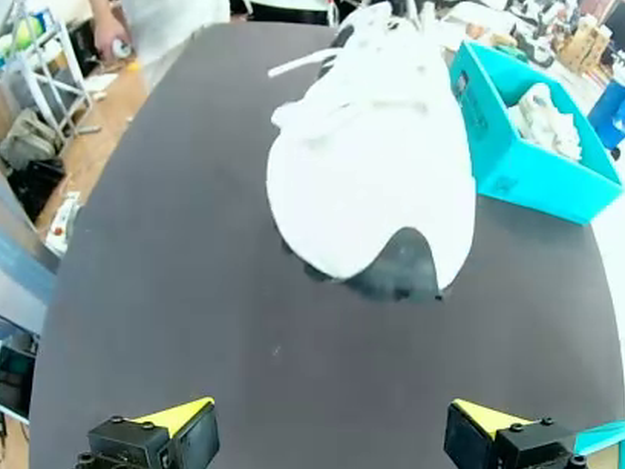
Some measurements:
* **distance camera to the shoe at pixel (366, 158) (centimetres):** 12.6
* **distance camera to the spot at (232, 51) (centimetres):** 69.7
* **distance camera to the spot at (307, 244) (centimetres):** 12.2
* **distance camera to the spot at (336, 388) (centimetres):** 33.1
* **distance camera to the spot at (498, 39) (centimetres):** 269.2
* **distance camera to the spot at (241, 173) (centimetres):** 48.0
